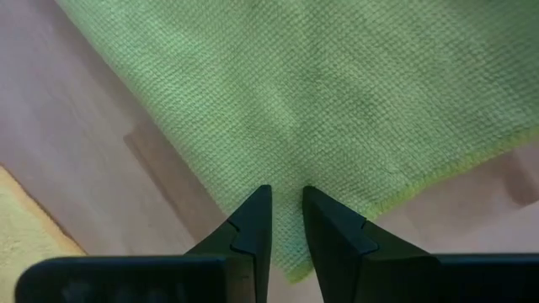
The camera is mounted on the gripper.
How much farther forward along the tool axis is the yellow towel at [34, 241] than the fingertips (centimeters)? 2.2 centimeters from the fingertips.
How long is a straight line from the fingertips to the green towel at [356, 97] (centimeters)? My estimate: 4.5 centimeters.
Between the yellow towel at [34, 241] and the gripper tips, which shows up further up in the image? In the image, the gripper tips appear further up.
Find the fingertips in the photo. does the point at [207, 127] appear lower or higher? The point at [207, 127] is higher in the photo.
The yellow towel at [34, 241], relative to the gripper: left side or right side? Left, that's it.
